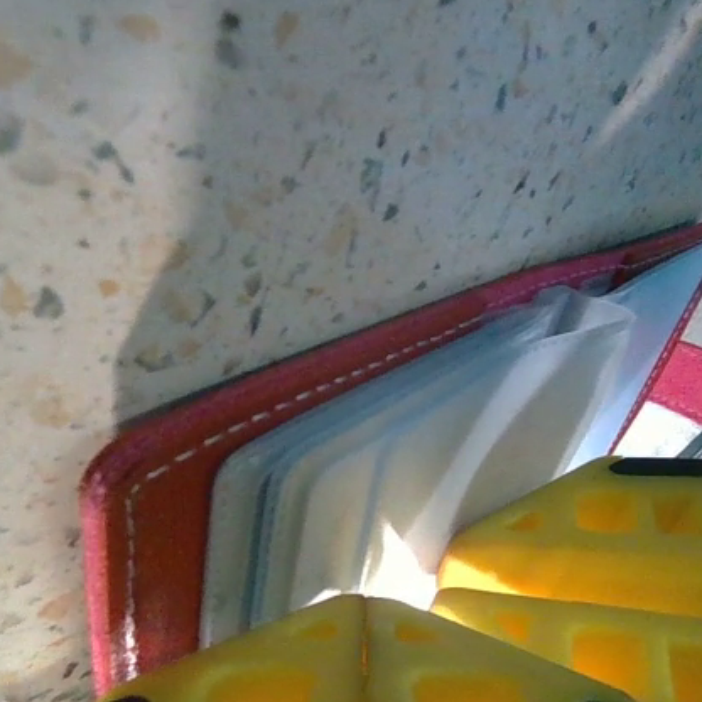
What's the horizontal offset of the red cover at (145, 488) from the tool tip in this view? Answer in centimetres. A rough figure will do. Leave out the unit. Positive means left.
2

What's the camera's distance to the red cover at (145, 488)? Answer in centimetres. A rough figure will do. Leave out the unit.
6

